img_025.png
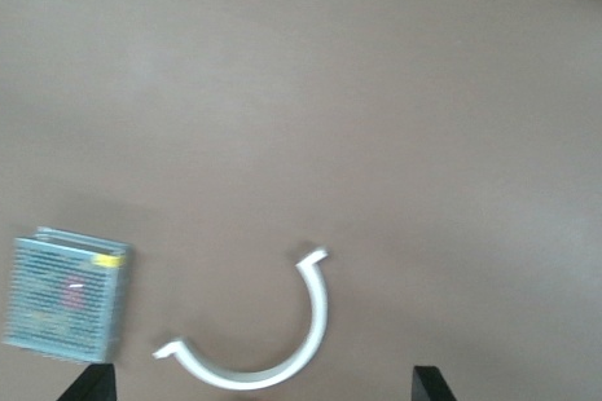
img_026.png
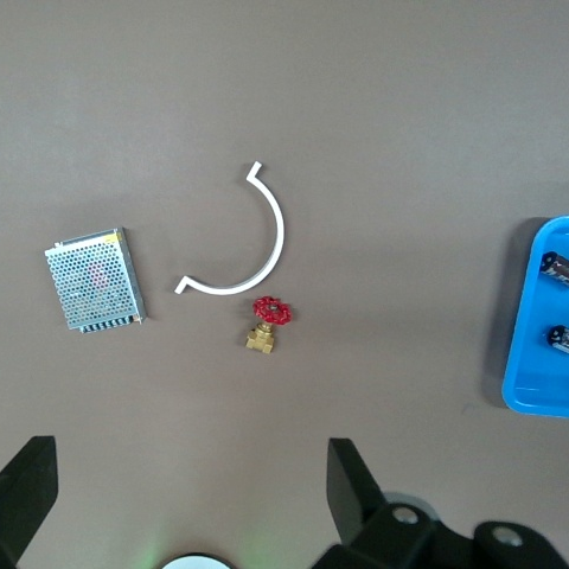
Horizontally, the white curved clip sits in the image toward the left.
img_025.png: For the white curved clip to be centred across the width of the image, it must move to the right.
